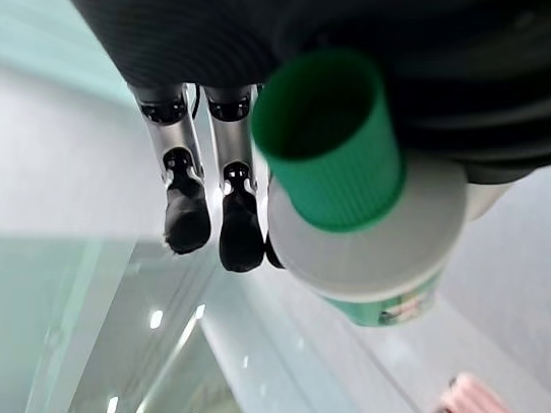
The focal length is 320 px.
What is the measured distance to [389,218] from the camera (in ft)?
0.24

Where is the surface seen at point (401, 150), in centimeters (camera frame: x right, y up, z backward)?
(2.7, 1.2, -6.9)

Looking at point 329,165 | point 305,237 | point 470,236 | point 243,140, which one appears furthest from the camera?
point 470,236

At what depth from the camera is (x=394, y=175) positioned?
6.7cm

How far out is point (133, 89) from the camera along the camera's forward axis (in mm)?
114

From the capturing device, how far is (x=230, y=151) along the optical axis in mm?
139

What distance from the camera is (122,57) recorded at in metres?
0.09

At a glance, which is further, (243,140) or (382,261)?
(243,140)

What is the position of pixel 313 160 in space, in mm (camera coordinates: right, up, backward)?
(7, 9, -61)

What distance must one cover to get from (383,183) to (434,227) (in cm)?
1.7

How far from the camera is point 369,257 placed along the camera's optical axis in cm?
7.7

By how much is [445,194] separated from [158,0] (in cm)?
7.3

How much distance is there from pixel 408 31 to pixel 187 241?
10.4 cm

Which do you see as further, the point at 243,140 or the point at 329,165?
the point at 243,140

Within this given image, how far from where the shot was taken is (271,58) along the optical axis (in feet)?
0.22

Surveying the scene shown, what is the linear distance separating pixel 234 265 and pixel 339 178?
0.08 m

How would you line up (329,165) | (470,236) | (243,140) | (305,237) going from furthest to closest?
(470,236) → (243,140) → (305,237) → (329,165)

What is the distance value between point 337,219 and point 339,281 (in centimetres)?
1.9

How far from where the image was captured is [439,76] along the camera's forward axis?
55mm

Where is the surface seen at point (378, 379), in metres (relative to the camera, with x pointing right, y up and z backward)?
(0.317, -0.532, -0.963)

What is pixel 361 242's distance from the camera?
0.254ft

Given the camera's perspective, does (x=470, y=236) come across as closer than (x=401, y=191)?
No

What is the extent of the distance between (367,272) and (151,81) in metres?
0.08
